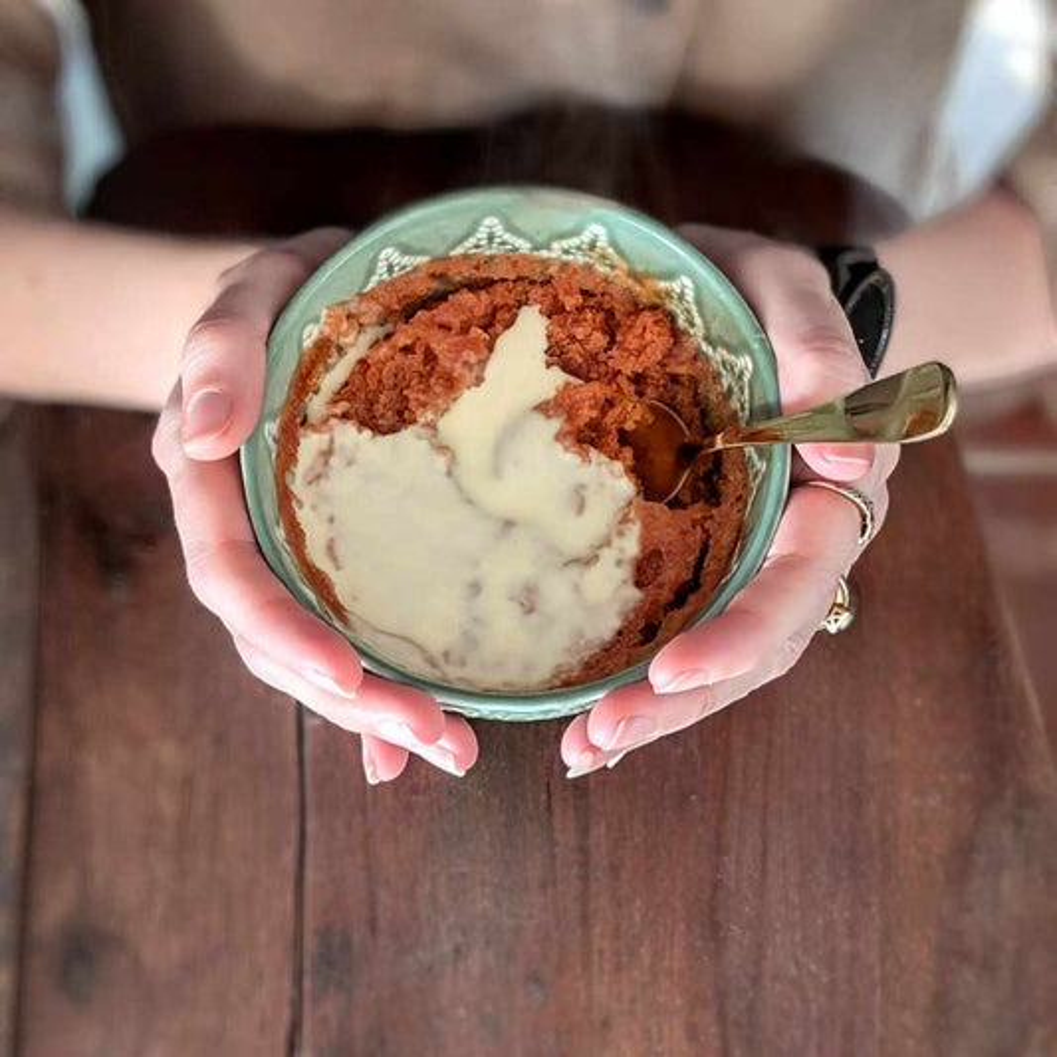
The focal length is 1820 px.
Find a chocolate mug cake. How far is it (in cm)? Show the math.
Pixel: (502, 470)
Endpoints: (300, 359), (712, 589)
Size in the image = √((712 - 300)² + (589 - 359)²) = 472 px
Actual size ≈ 11.1 cm
Distance from the camera = focal length × actual size / size in the image = 1820 × 11.1 / 472 = 42.8 cm
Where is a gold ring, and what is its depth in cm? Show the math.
Pixel: (857, 502)
Endpoints: (806, 480), (875, 530)
Size in the image = √((875 - 806)² + (530 - 480)²) = 85 px
Actual size ≈ 2.0 cm
Distance from the camera = focal length × actual size / size in the image = 1820 × 2.0 / 85 = 42.8 cm
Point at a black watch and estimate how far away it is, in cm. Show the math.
Pixel: (863, 298)
Endpoints: (845, 246), (879, 367)
Size in the image = √((879 - 845)² + (367 - 246)²) = 126 px
Actual size ≈ 3.2 cm
Distance from the camera = focal length × actual size / size in the image = 1820 × 3.2 / 126 = 46.2 cm
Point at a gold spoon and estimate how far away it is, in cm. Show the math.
Pixel: (823, 423)
Endpoints: (637, 459), (954, 395)
Size in the image = √((954 - 637)² + (459 - 395)²) = 323 px
Actual size ≈ 6.9 cm
Distance from the camera = focal length × actual size / size in the image = 1820 × 6.9 / 323 = 38.9 cm
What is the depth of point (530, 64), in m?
0.499
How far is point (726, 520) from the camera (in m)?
0.414
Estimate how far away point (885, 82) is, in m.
0.526
